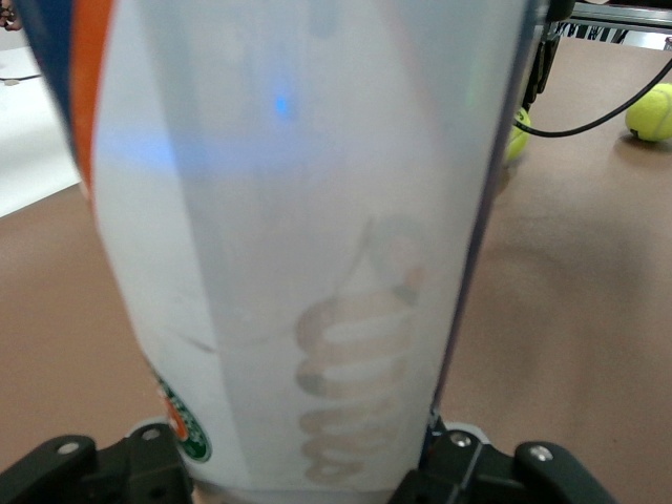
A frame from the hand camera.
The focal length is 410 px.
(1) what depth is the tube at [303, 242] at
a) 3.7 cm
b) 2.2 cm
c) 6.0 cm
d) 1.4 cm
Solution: c
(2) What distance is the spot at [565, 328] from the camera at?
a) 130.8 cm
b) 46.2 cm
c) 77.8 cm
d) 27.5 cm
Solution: d
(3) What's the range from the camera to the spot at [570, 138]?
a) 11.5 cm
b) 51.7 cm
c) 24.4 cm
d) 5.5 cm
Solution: b
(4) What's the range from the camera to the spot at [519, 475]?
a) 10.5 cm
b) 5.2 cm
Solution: a
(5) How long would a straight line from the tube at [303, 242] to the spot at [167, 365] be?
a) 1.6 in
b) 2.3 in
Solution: a
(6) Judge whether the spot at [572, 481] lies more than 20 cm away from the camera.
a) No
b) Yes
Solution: a
